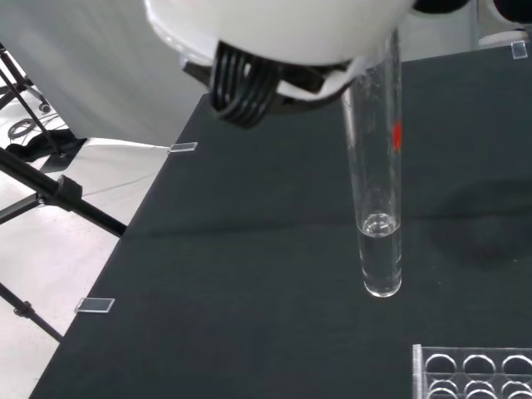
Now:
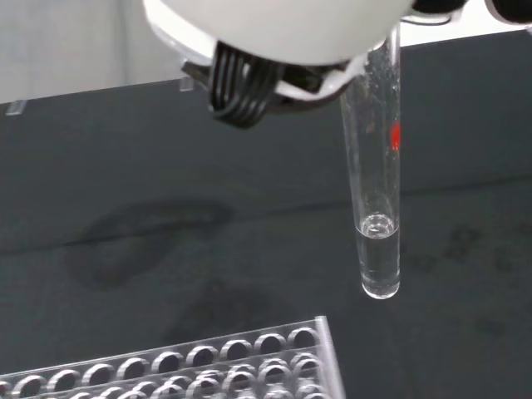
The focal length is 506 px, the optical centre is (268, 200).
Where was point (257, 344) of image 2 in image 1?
out of view
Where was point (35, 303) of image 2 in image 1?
[409, 276]
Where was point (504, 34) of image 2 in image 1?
out of view
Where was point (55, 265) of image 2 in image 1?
[420, 239]
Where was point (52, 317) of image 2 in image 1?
[433, 293]
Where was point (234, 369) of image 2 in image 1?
out of view
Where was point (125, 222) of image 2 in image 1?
[489, 201]
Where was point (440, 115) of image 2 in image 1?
out of view
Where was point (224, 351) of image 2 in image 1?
out of view
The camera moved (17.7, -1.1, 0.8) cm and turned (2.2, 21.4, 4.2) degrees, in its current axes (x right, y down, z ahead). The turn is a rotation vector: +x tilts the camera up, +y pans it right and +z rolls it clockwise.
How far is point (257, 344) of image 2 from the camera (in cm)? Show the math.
Same point in image 1: out of view, so can't triangulate
Estimated depth ≈ 43.5 cm
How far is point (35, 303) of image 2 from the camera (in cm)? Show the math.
Same point in image 1: (409, 276)
Lens distortion: small
With the camera's turn undone = (409, 276) rotated by (-2.2, -21.4, -4.2) degrees = (222, 290)
Parallax in x = 222 - 35 = 187 px
Pixels from centre = 222 - 268 = -46 px
Depth = (focal length × move right - pixels from centre × move ahead) / parallax = (506 × 17.7 - (-46) × 0.8) / 187 = (8956.2 - (-36.8)) / 187 = 8993 / 187 = 48.1 cm
